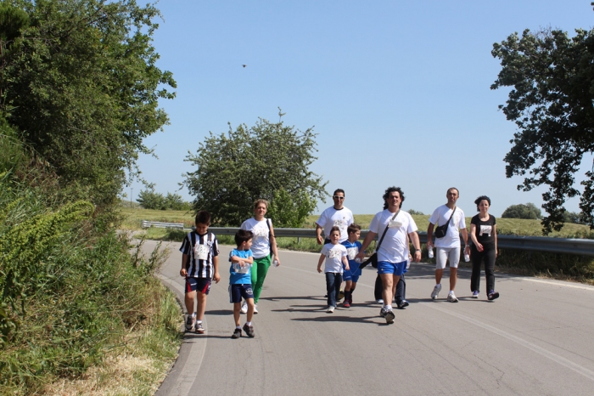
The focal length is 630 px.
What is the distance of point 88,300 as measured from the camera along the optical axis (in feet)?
22.3

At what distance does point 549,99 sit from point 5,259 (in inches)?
709

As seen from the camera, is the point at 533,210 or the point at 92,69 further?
the point at 533,210

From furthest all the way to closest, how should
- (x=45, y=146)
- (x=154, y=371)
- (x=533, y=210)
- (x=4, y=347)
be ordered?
(x=533, y=210), (x=45, y=146), (x=154, y=371), (x=4, y=347)

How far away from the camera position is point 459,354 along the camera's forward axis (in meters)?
7.08

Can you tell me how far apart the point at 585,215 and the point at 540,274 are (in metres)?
7.37

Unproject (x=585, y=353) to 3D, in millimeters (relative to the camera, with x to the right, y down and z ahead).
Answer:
(3227, 1734, 7070)

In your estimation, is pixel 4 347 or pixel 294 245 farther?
pixel 294 245

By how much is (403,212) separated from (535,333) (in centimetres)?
256

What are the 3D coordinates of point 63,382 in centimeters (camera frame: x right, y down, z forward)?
(-206, 162, 555)

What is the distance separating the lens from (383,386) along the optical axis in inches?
234

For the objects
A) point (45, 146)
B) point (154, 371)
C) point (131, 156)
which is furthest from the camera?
point (131, 156)

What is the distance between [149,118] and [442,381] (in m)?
23.0

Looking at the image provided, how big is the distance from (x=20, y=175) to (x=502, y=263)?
11.7 m

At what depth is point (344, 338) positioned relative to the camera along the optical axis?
805 cm

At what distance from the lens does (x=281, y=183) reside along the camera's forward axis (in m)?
44.1

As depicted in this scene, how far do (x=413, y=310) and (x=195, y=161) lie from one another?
35.1 metres

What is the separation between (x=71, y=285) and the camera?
659cm

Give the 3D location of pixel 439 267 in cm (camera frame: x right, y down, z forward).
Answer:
(248, 121, 1102)

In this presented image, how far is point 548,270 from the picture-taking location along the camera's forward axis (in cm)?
1420

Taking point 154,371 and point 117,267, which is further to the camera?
point 117,267

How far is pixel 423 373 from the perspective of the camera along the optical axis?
20.8ft

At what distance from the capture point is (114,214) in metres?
13.0
